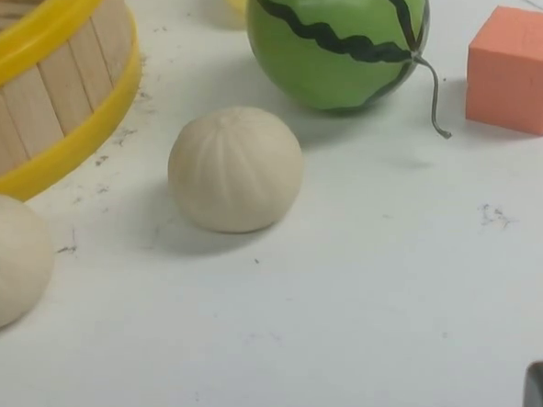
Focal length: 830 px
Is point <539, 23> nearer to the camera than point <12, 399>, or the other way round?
point <12, 399>
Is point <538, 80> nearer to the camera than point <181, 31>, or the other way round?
point <538, 80>
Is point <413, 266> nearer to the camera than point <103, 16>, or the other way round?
point <413, 266>
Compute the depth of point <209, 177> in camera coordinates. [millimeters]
296 mm
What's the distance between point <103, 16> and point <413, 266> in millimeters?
169 mm
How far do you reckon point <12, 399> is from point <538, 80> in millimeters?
223 mm
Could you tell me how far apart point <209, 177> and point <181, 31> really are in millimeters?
163 mm
